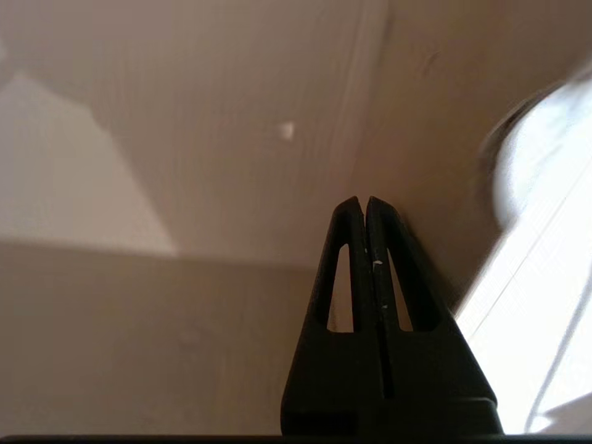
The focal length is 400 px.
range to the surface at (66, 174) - 22.4 centimetres
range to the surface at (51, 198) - 23.4 centimetres
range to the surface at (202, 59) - 18.5 centimetres
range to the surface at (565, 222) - 23.8 centimetres
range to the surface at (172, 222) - 24.5 centimetres
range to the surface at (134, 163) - 21.9 centimetres
